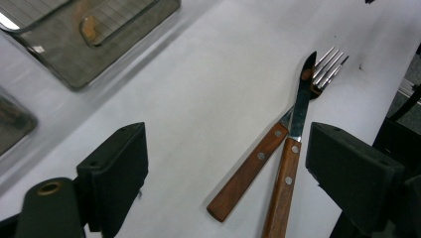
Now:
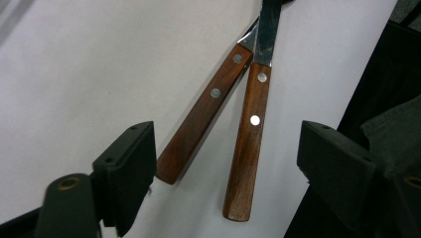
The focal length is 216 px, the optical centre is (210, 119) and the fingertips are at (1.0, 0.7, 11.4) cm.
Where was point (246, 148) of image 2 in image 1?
[281, 202]
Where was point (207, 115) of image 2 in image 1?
[253, 171]
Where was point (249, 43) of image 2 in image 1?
[286, 123]
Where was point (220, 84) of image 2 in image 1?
[265, 150]
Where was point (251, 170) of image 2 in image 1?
[284, 219]
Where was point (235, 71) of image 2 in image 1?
[276, 142]
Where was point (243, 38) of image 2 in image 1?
[282, 119]
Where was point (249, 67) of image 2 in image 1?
[284, 140]
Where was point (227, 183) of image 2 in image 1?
[263, 227]
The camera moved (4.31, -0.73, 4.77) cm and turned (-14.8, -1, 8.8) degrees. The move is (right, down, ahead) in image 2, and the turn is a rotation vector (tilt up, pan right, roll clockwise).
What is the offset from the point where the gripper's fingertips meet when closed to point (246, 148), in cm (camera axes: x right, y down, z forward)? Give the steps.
In image 1: (281, 202)
Lens distortion: small
With the camera's turn undone = (281, 202) rotated by (14.8, 1, -8.8) degrees = (288, 132)
Parallax in x = 288 - 246 = 42 px
Pixels from centre = 288 - 210 = 78 px
Depth = (focal length * move right - pixels from centre * move ahead) / parallax = (216 * 4.31 - 78 * 4.77) / 42 = (930.96 - 372.06) / 42 = 558.9 / 42 = 13.3 cm
Right of the camera = (x - centre x) * depth / focal length = (246 - 210) * 13.3 / 216 = 2.2 cm
Down from the camera = (y - centre y) * depth / focal length = (148 - 119) * 13.3 / 216 = 1.8 cm
From the fingertips = (right, down, depth) - fingertips = (2.2, 1.8, 13.3) - (1.0, 0.7, 11.4) = (1.2, 1.1, 1.9) cm
Would the fingertips close on that exact spot? no
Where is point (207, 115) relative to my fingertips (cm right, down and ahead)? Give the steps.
In image 1: (253, 171)
Lens distortion: small
With the camera's turn undone = (253, 171) rotated by (14.8, 1, -8.8) degrees = (259, 107)
Parallax in x = 259 - 207 = 52 px
Pixels from centre = 259 - 210 = 49 px
Depth = (focal length * move right - pixels from centre * move ahead) / parallax = (216 * 4.31 - 49 * 4.77) / 52 = (930.96 - 233.73) / 52 = 697.23 / 52 = 13.4 cm
Right of the camera = (x - centre x) * depth / focal length = (207 - 210) * 13.4 / 216 = -0.2 cm
Down from the camera = (y - centre y) * depth / focal length = (115 - 119) * 13.4 / 216 = -0.2 cm
From the fingertips = (right, down, depth) - fingertips = (-0.2, -0.2, 13.4) - (1.0, 0.7, 11.4) = (-1.2, -0.9, 2.0) cm
Would the fingertips close on that exact spot? no
